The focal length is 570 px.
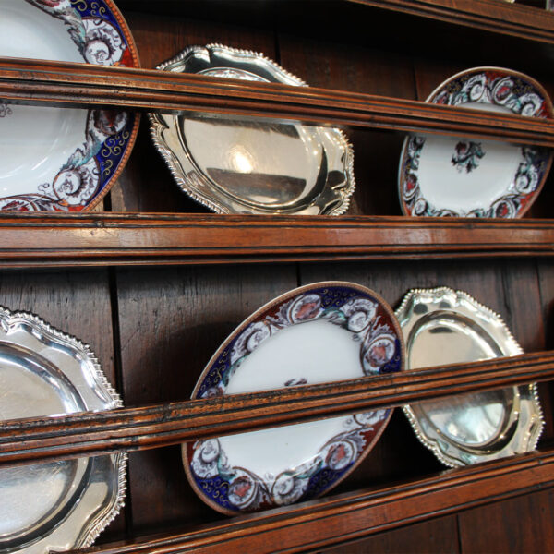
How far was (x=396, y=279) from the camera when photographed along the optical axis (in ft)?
2.16

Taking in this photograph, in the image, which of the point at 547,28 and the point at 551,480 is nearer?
the point at 551,480

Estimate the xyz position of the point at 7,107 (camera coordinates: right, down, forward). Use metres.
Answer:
(-0.22, -0.14, 0.47)

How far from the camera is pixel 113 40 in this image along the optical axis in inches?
19.2

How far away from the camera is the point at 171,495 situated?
0.52 meters

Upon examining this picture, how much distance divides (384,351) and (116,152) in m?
0.31

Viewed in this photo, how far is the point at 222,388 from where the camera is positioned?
494mm

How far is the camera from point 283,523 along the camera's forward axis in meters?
0.48

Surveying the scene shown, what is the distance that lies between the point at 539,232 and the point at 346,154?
22 centimetres

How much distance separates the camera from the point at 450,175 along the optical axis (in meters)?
0.66

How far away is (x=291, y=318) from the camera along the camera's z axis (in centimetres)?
50

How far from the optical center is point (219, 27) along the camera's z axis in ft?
2.05

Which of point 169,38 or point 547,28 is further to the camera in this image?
point 547,28

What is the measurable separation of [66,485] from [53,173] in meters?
0.26

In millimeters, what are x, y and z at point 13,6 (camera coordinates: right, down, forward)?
(-221, -227, 479)

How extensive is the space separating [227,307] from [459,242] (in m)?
0.24

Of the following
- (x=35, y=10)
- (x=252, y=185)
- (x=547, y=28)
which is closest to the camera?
(x=35, y=10)

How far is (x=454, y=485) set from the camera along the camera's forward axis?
547 mm

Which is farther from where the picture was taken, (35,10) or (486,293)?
(486,293)

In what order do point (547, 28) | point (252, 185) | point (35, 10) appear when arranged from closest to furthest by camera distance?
point (35, 10), point (252, 185), point (547, 28)

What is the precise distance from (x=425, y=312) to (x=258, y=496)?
0.28 metres

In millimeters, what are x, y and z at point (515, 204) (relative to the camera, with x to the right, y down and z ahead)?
(294, -89, 703)

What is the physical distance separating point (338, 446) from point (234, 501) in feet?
0.38
